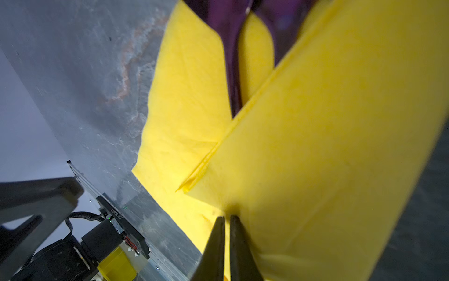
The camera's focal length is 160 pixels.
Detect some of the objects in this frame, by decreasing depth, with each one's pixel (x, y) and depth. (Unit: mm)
dark purple plastic utensil: [227, 17]; 49 mm
dark purple plastic utensil: [284, 19]; 41 mm

